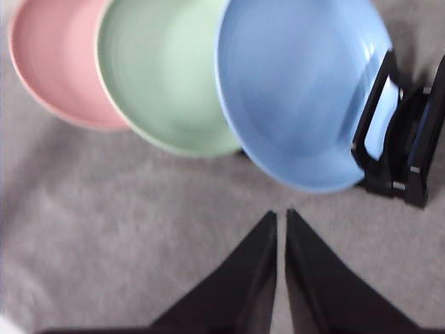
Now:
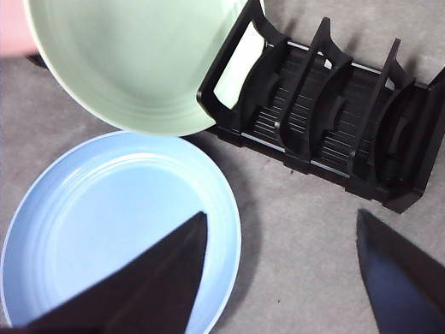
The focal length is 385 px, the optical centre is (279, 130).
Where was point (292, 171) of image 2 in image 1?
hidden
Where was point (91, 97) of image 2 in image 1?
[147, 125]
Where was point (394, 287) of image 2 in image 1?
on the gripper
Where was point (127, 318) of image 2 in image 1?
on the gripper
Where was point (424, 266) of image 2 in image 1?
on the gripper
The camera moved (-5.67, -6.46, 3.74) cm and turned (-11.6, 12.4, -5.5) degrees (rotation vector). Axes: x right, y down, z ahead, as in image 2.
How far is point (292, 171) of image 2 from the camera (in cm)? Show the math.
Same point in image 1: hidden, so can't triangulate
Estimated depth ≈ 35.0 cm
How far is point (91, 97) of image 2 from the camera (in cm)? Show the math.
Same point in image 1: (147, 125)
Lens distortion: small
With the camera's turn undone = (147, 125) rotated by (11.6, -12.4, 5.5) degrees = (44, 22)
Disparity in y = 22 - 97 = -75 px
Pixels from centre = 22 - 130 = -108 px
Depth = (focal length · move down - pixels from centre · move ahead) / disparity = (385 · (-6.46) - (-108) · 3.74) / (-75) = (-2487.1 - (-403.92)) / (-75) = -2083.18 / (-75) = 27.8 cm
